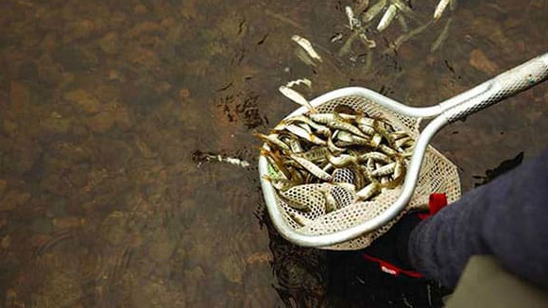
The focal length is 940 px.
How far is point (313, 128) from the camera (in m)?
2.009
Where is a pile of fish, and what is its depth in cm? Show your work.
Position in the image: (334, 153)
Endpoints: (263, 149), (408, 159)
Apparent span = √((408 − 263)² + (159 − 149)²) = 145 px
True span ≈ 31.0 cm
Depth = focal length × true span / apparent span = 940 × 31.0 / 145 = 201.0 cm
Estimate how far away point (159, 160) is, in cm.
218.5
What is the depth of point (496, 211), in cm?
147.7
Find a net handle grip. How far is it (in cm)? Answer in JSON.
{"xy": [506, 85], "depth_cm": 184.7}
